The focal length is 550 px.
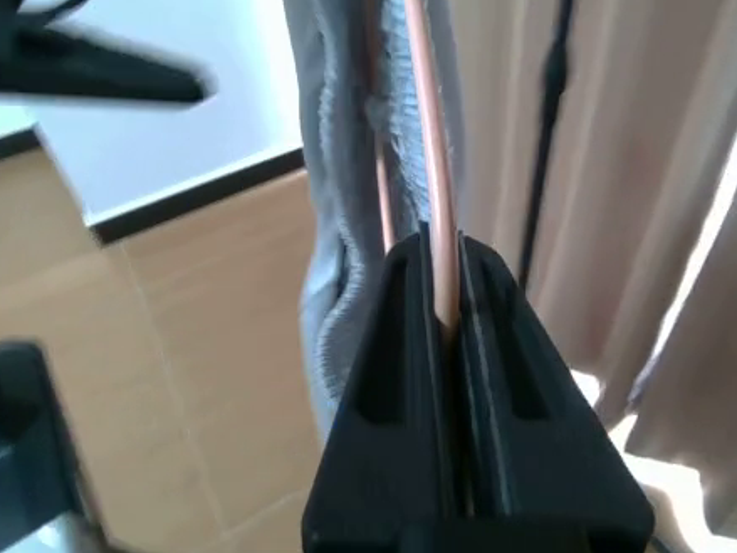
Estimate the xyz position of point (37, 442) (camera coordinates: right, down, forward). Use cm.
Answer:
(-26.7, 13.4, 45.4)

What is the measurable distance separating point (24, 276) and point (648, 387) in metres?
1.756

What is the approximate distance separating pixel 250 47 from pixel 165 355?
99.6 centimetres

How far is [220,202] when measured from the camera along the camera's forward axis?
1847 millimetres

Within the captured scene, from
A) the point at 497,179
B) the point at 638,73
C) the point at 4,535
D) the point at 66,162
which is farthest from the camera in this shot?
the point at 66,162

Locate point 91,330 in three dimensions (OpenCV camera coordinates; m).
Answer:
(-0.762, 0.148, 1.546)

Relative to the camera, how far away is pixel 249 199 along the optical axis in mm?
1836

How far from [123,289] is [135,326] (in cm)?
16.0

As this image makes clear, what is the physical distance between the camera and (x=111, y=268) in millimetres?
1710

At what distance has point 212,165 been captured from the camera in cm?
192.3

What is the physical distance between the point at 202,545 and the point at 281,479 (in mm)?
191

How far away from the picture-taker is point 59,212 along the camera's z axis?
1932 millimetres

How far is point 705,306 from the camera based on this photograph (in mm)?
771

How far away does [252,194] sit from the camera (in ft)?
6.059

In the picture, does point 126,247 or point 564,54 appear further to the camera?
point 126,247

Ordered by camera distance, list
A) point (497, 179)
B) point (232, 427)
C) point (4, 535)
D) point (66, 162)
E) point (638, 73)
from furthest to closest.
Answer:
point (66, 162) → point (232, 427) → point (497, 179) → point (638, 73) → point (4, 535)

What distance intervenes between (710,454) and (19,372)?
1.031 metres

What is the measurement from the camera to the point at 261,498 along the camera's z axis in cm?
114.8

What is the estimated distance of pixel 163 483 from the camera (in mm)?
1208

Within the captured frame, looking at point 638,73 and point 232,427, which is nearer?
point 638,73

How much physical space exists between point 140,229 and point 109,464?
2.691ft

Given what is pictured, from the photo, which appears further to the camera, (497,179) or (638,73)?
(497,179)

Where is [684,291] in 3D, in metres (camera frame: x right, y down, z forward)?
(0.479, 0.023, 0.799)
